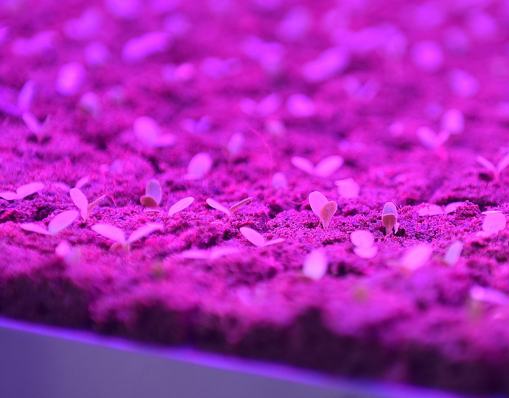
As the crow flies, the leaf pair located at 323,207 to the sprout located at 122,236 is five centimetres.
